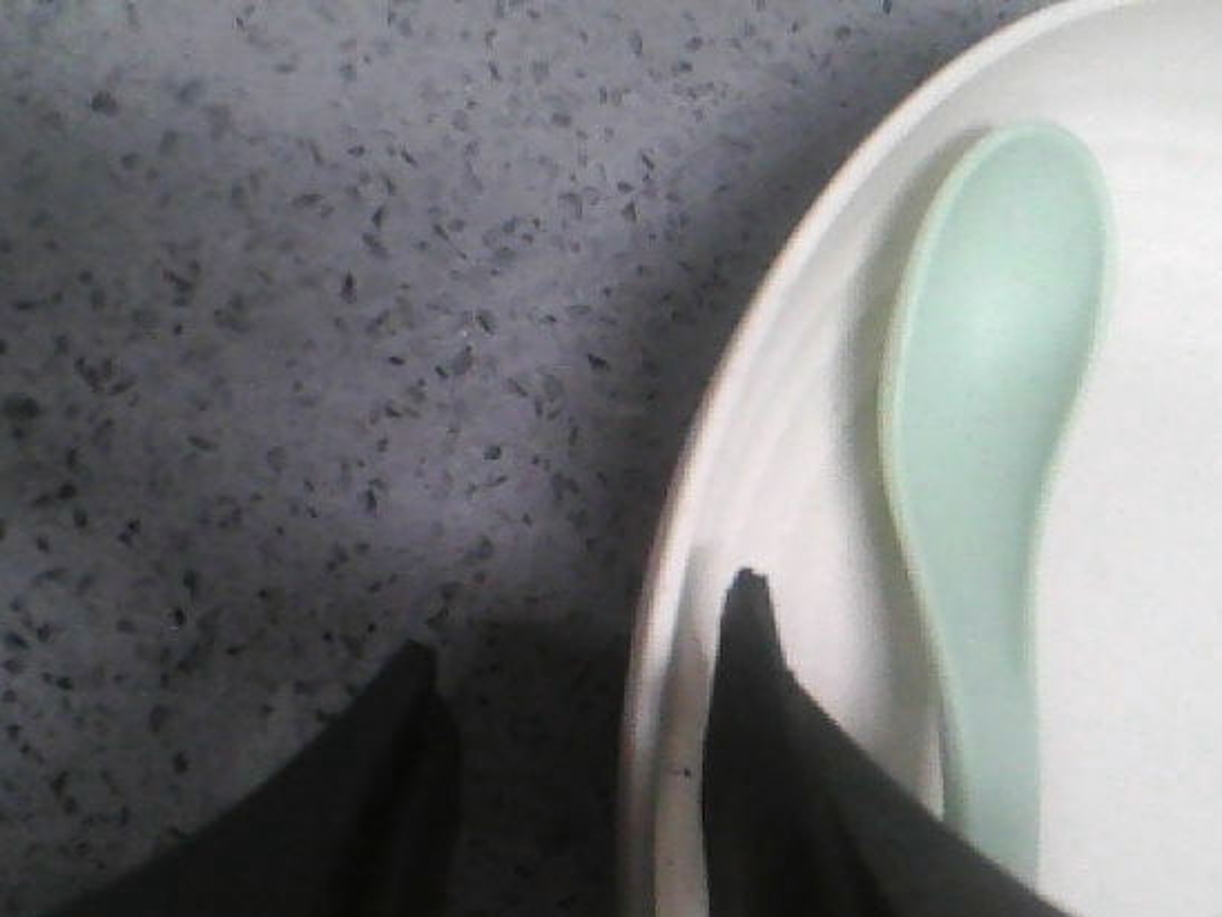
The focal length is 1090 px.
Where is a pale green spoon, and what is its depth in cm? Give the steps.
Location: (1004, 277)
Edges: (943, 753), (1020, 126)
Span in pixels = sqrt((1020 - 943)^2 + (753 - 126)^2) = 632 px
Real span ≈ 9.0 cm
Depth = focal length * real span / span in pixels = 1090 * 9.0 / 632 = 15.5 cm
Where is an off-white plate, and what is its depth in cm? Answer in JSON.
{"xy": [1178, 567], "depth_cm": 18.9}
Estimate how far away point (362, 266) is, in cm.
13.6
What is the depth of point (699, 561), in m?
0.144
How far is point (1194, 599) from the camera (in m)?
0.190
